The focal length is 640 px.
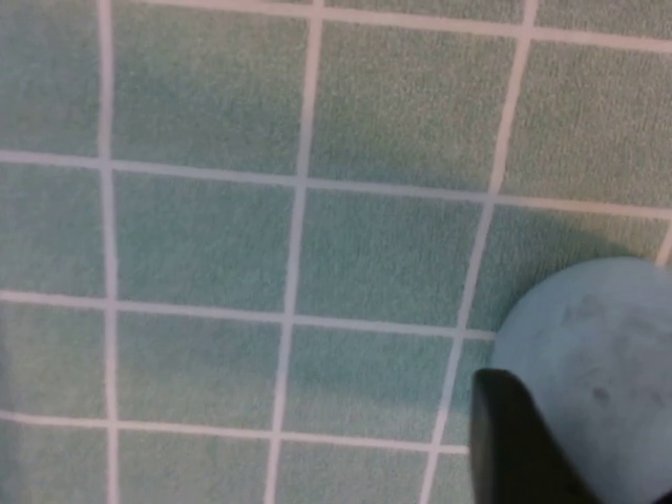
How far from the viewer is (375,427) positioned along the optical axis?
23.6 centimetres

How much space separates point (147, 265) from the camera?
0.699ft

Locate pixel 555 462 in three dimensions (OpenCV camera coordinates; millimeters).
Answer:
(28, 27, 84)

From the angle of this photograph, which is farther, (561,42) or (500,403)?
(561,42)

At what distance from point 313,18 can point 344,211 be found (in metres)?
0.058

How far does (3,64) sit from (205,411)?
13.2 cm

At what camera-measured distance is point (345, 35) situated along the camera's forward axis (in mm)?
187

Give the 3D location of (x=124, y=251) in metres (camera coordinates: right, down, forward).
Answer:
(-0.070, -0.002, 0.211)

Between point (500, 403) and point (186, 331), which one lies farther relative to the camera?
point (186, 331)

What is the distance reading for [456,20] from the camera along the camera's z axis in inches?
7.26

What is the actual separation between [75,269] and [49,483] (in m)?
0.093

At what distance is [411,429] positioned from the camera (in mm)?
237

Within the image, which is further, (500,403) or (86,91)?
(86,91)

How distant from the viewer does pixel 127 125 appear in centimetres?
19.7

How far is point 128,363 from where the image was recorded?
0.227 metres

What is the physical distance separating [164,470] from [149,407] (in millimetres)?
29

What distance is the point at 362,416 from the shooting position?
235 millimetres
